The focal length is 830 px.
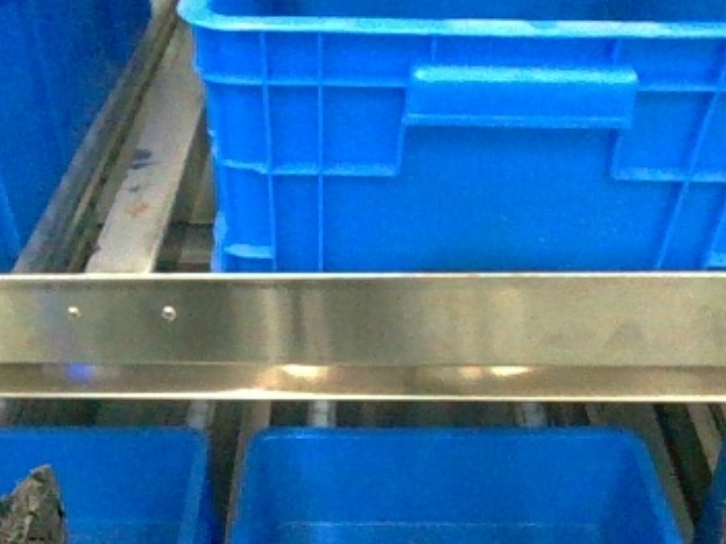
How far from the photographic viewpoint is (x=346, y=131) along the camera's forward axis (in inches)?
16.81

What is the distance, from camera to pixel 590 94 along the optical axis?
0.410 meters

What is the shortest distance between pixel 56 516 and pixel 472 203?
14.88 inches

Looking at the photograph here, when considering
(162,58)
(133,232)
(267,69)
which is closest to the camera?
(267,69)

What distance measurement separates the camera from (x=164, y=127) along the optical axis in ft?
2.214

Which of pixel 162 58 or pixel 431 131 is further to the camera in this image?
pixel 162 58

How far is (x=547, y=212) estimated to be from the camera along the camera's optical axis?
1.517 feet

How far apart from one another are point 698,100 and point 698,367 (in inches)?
5.78

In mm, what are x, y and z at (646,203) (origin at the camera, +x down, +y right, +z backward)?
(-37, 156, -464)

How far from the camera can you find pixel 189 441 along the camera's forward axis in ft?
2.765

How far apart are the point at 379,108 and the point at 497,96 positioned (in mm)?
58

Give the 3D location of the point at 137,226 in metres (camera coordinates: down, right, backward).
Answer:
(-0.029, -0.145, -0.528)

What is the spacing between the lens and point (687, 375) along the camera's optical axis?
46.9cm

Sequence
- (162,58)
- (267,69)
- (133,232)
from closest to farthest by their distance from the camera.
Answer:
(267,69) < (133,232) < (162,58)

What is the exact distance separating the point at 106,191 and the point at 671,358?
38.6 cm

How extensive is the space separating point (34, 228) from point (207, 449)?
389mm

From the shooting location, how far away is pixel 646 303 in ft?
1.420

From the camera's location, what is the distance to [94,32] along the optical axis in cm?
67.3

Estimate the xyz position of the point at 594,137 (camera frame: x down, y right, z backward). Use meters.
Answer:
(-0.068, 0.119, -0.436)

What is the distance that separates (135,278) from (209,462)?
0.476 meters

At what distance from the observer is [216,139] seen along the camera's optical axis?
1.433 ft

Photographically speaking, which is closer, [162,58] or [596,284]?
[596,284]
